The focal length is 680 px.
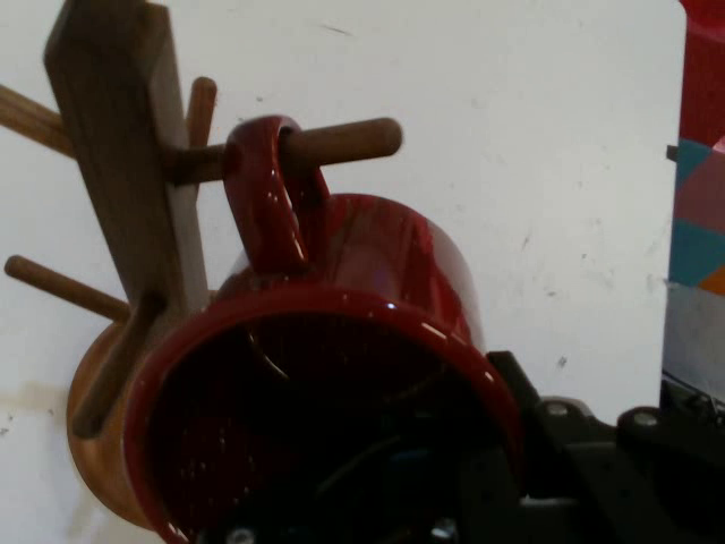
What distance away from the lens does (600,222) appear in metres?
0.532

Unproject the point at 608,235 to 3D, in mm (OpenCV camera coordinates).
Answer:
(188, -28, 528)

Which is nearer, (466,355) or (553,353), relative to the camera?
(466,355)

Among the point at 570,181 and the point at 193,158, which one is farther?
the point at 570,181

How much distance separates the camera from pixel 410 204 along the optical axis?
51.9cm

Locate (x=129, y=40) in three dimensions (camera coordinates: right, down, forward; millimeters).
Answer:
(-47, -47, 140)

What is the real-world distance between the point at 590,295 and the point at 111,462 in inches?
13.43

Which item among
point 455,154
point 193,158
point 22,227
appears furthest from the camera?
point 455,154

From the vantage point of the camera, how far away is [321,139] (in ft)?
0.531

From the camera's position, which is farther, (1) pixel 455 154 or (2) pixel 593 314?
(1) pixel 455 154

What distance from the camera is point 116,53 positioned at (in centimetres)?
13.9

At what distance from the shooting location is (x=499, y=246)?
0.512 meters

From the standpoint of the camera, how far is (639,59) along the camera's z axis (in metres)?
0.613

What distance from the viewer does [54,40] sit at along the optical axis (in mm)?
139

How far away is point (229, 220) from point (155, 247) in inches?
11.59

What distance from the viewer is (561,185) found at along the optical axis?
0.543 meters

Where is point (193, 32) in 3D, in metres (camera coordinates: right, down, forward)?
(-0.139, -0.195, 0.563)

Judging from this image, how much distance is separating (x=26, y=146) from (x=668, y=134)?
1.657 feet

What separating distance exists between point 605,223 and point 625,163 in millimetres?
64

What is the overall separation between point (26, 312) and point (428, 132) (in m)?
0.320

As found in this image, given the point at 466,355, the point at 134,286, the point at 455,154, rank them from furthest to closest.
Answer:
1. the point at 455,154
2. the point at 134,286
3. the point at 466,355

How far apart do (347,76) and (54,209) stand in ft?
0.811

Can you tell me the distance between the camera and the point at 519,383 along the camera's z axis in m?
0.155
